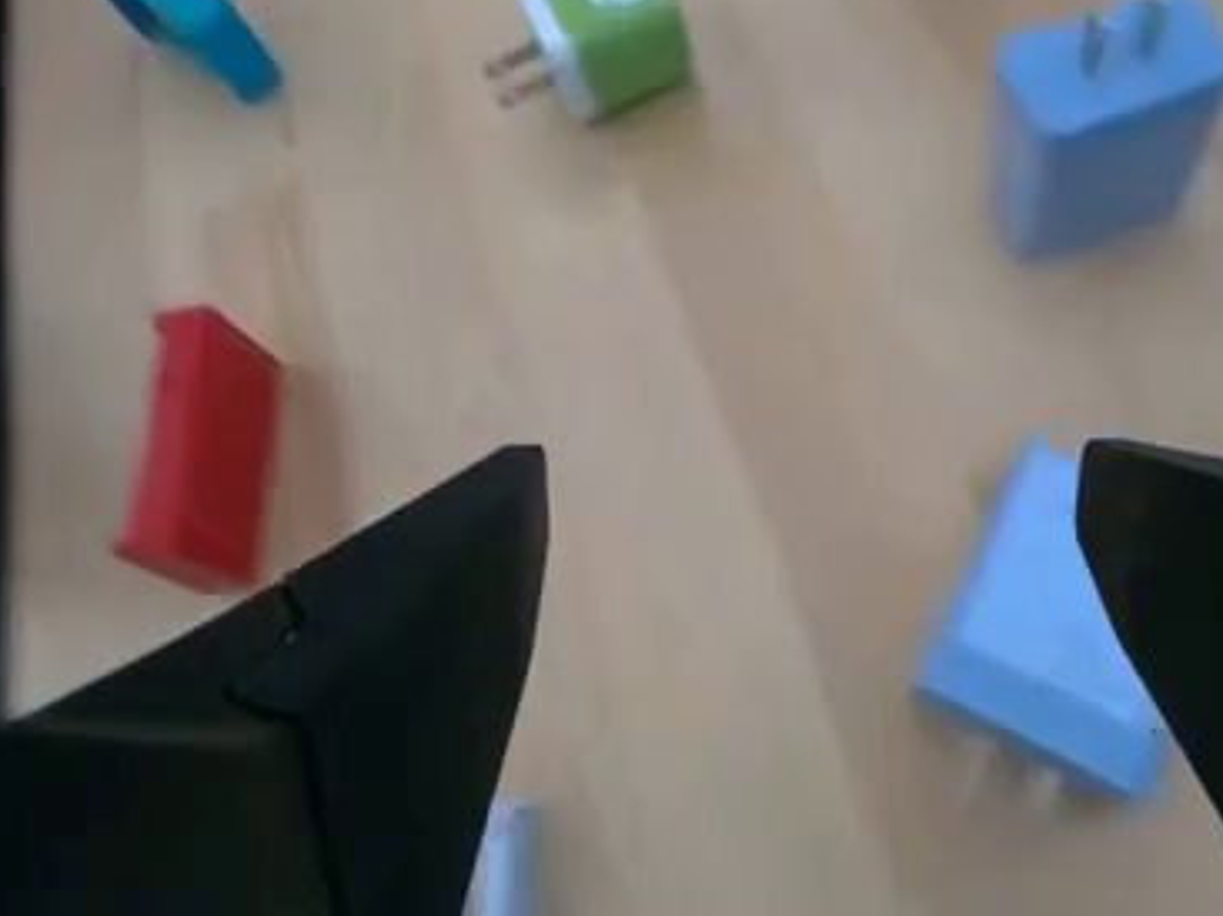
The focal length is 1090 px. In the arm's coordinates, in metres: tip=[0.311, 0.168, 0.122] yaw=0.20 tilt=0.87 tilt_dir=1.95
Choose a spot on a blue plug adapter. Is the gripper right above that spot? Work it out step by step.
Blue plug adapter: pixel (1037, 633)
Where the gripper would land: (905, 700)
Error right in the picture ≈ 0.026 m
Error up in the picture ≈ 0.007 m
Picture right, in the arm's axes = (cos(yaw), sin(yaw)) = (cos(0.20), sin(0.20)) = (0.980, 0.199)
Picture up, in the arm's axes = (-sin(yaw), cos(yaw)) = (-0.199, 0.980)
Move = error right · picture right + error up · picture up = 0.026 · (0.980, 0.199) + 0.007 · (-0.199, 0.980) = (0.024, 0.012) m
Goal = tip + move = (0.311, 0.168) + (0.024, 0.012) = (0.335, 0.180) m
Distance to move = √(0.024² + 0.012²) = 0.027 m
Lined up (within 0.02 m)? 0.027 ≥ 0.02, so no
